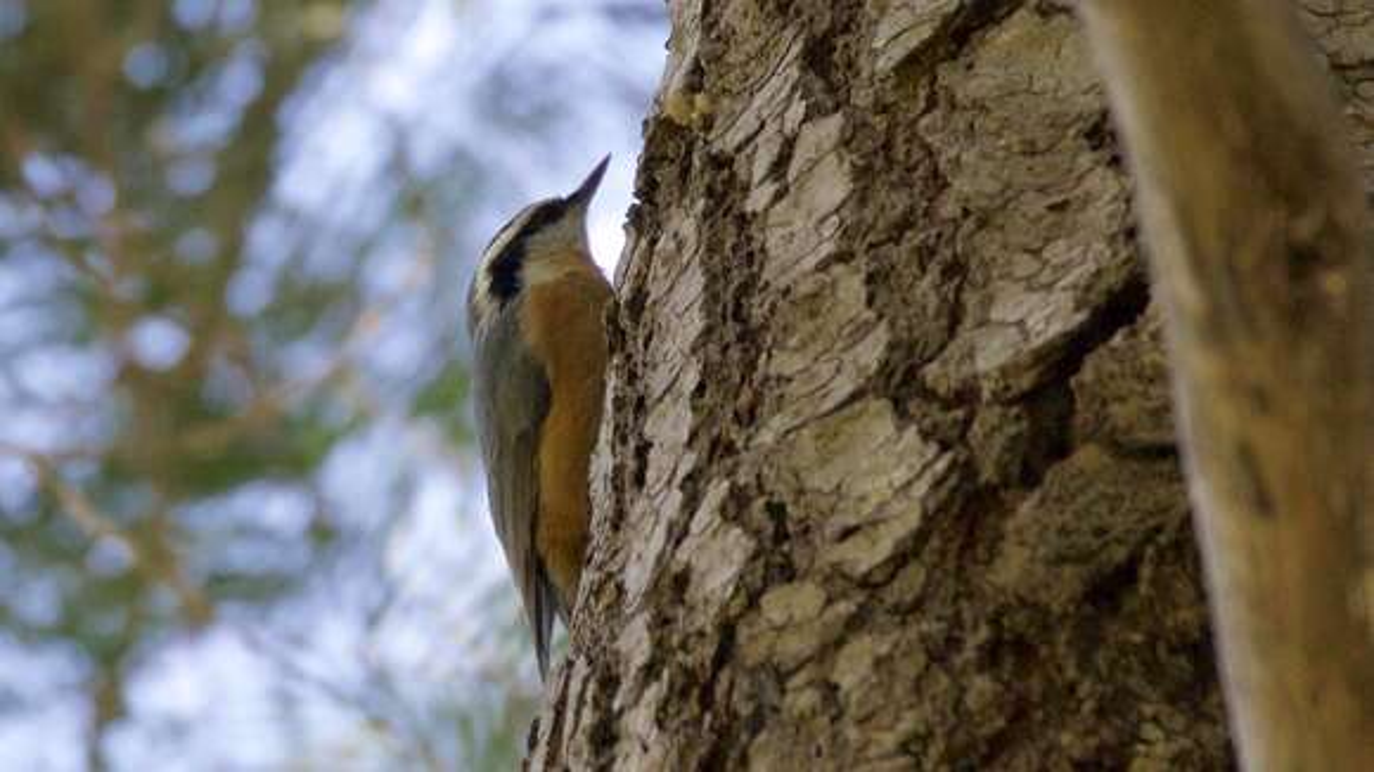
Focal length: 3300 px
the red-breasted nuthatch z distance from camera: 64 centimeters
